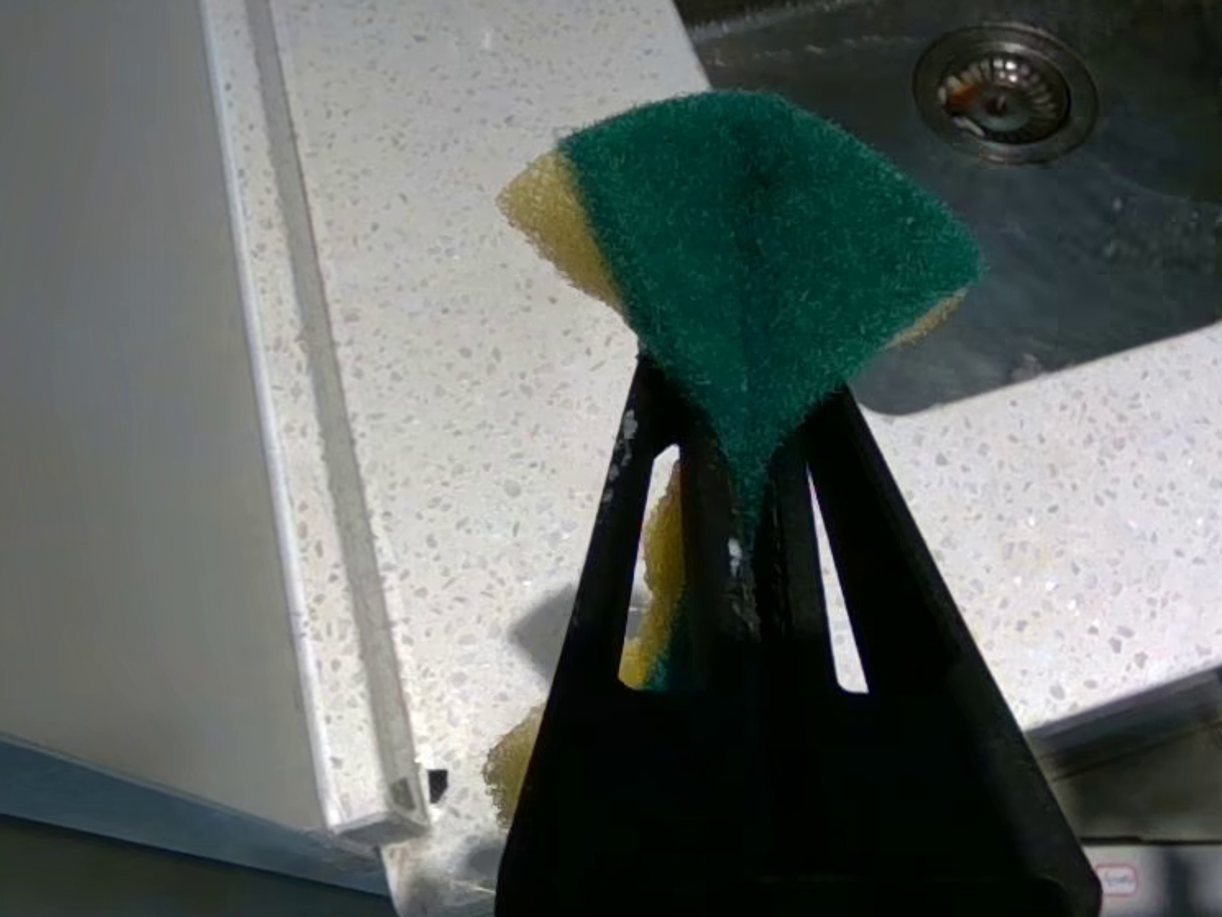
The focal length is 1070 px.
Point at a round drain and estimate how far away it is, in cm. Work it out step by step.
Location: (1006, 91)
Edges: (915, 94), (1096, 94)
Span in the image = 1096 - 915 = 181 px
True span ≈ 11.7 cm
Depth = focal length × true span / span in the image = 1070 × 11.7 / 181 = 69.2 cm
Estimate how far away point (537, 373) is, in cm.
34.4
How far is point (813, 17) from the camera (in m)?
0.72
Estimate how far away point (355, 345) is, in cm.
35.2
